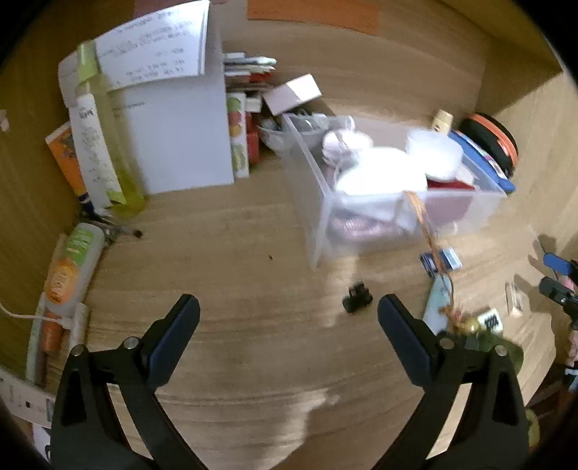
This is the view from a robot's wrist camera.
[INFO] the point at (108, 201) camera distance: 20 cm
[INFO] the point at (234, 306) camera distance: 16 cm
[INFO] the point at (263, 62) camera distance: 21 cm
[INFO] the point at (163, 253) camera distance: 19 cm
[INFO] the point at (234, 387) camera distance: 12 cm
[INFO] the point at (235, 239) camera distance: 21 cm
